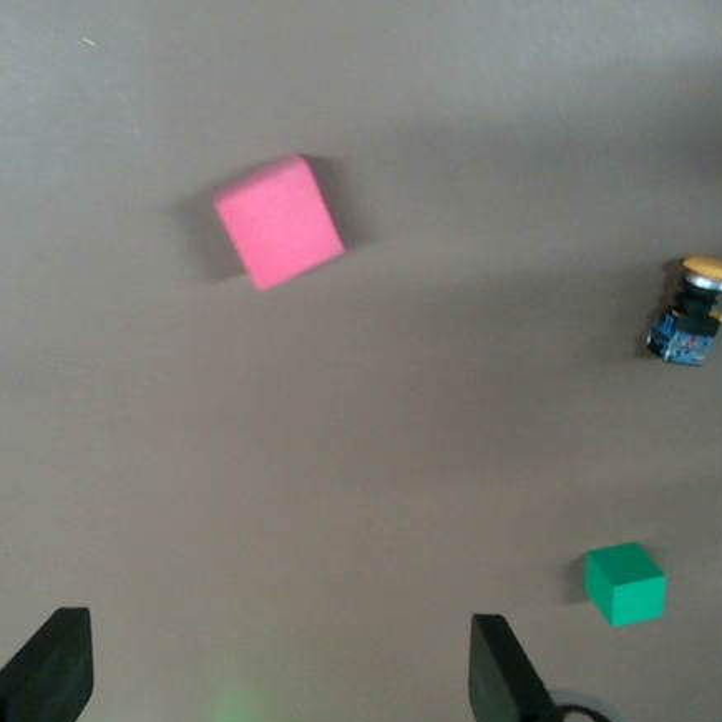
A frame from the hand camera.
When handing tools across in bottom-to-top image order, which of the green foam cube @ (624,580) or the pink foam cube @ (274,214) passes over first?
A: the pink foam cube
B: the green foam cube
B
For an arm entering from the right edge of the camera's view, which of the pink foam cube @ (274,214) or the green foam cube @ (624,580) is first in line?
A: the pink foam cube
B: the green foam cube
B
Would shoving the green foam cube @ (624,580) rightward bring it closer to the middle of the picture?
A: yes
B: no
B
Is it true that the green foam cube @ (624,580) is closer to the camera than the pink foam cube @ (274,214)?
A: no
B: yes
A
